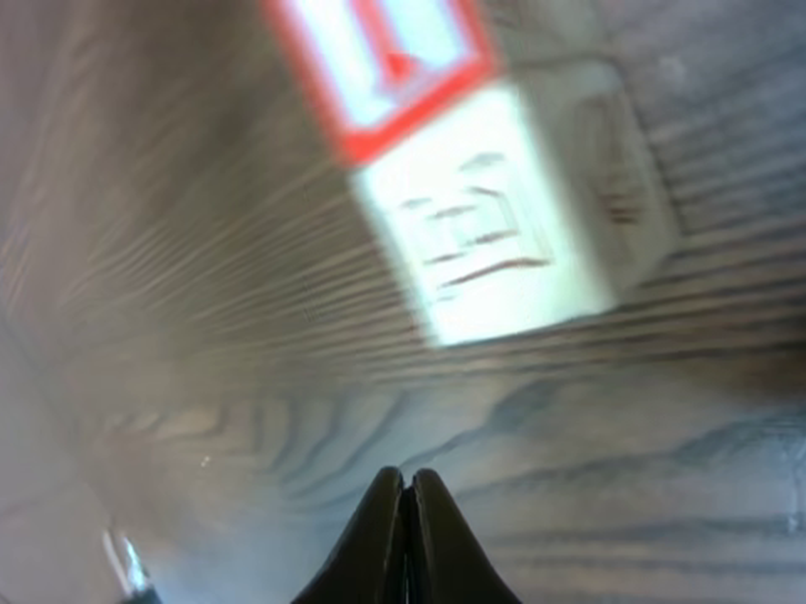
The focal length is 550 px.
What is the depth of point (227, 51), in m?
0.143
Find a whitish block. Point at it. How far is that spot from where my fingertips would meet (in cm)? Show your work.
Where the fingertips would meet: pixel (403, 499), depth: about 9.5 cm
Whitish block: pixel (516, 202), depth: about 10.2 cm
Forward = object depth - fingertip depth = 10.2 - 9.5 = 0.7 cm
Right of the fingertips: about 2.1 cm
Down from the fingertips: about -5.3 cm
Total distance = sqrt(forward^2 + right^2 + down^2) = sqrt(0.7^2 + 2.1^2 + (-5.3)^2) = 5.7 cm
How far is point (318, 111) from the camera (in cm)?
12.9
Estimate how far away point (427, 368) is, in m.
0.138
